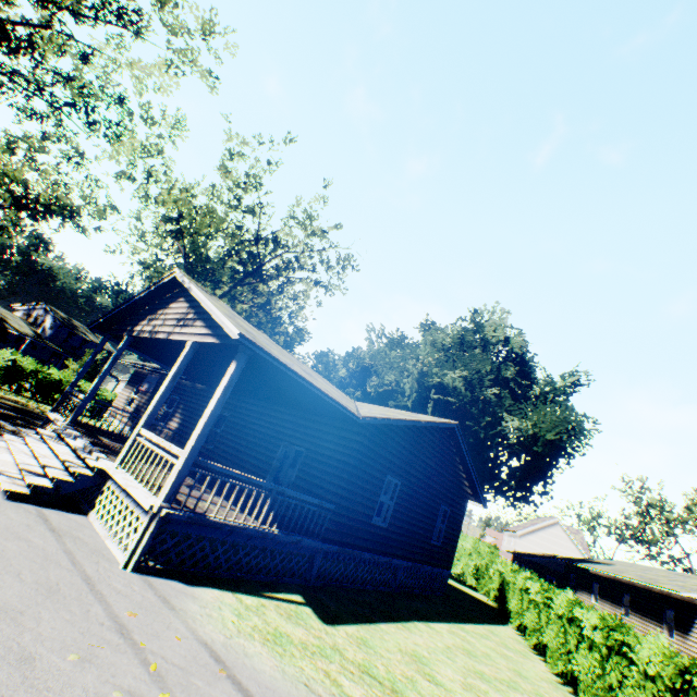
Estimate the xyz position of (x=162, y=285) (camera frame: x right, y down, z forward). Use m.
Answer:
(-6.22, -2.10, 11.68)

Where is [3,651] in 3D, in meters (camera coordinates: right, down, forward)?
(-3.39, 2.99, 3.43)

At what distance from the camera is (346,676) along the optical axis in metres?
5.64

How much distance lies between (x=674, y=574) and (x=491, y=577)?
1754cm

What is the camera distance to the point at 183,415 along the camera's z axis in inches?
683

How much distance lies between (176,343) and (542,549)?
218 ft

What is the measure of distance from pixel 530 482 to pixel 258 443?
33351 millimetres

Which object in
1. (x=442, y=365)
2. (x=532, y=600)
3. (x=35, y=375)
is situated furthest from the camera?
(x=442, y=365)

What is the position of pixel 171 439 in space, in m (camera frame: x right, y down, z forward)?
(-8.55, 4.39, 16.83)

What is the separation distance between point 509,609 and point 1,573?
1943 centimetres

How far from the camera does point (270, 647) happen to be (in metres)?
5.55

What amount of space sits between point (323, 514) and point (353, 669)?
3.97 meters

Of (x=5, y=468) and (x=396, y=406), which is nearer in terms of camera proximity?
(x=5, y=468)

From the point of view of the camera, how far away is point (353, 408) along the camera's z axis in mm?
10922

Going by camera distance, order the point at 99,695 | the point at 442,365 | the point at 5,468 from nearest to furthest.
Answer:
the point at 99,695
the point at 5,468
the point at 442,365

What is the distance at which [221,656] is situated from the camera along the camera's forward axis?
4805 millimetres

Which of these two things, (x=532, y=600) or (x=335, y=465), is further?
(x=532, y=600)

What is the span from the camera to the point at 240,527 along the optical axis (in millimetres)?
7531

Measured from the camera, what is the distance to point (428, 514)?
14430 millimetres

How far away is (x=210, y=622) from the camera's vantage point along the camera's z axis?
5539 millimetres

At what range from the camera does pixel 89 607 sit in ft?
15.3

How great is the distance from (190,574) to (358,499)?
5220mm

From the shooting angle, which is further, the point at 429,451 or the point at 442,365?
the point at 442,365
